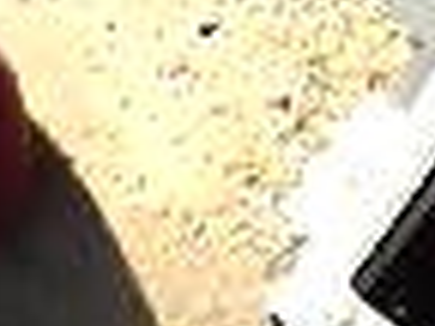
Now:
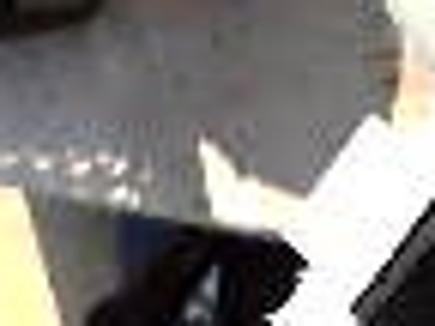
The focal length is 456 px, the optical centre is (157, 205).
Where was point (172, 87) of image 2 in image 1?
out of view
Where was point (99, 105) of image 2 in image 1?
out of view
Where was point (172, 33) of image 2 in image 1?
out of view
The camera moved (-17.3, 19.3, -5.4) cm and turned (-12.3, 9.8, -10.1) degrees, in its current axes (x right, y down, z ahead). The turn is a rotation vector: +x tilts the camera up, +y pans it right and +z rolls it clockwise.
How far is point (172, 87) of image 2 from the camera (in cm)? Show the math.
Match in image 1: out of view, so can't triangulate
Estimated depth ~ 33.2 cm
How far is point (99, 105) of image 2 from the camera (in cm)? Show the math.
Match in image 1: out of view, so can't triangulate
Estimated depth ~ 36.4 cm
